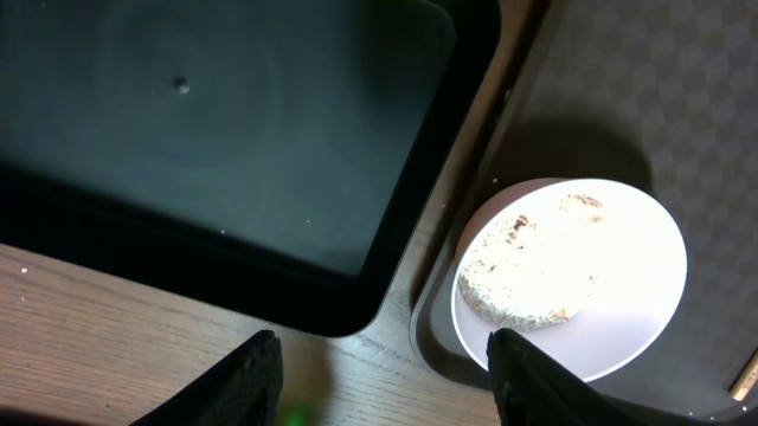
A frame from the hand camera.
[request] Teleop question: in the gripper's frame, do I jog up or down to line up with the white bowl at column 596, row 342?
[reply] The gripper should go down.
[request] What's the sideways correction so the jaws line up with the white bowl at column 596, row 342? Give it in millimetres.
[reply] It comes to 128mm right.
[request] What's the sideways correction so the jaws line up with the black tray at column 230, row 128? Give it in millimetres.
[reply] It comes to 81mm left.
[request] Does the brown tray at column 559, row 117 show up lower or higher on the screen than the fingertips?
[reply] In the shot, the brown tray at column 559, row 117 appears higher than the fingertips.
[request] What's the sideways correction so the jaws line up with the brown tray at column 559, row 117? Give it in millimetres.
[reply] It comes to 99mm right.
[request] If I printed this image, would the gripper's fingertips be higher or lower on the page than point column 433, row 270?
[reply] The gripper's fingertips are lower in the image.
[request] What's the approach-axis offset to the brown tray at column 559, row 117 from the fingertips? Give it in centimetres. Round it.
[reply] It's 14cm.
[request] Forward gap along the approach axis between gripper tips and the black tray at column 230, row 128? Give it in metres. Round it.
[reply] 0.14m or so.
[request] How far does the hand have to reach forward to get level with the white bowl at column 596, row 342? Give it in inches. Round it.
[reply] Around 4in to go.
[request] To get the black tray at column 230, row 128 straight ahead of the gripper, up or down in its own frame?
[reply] Move up.
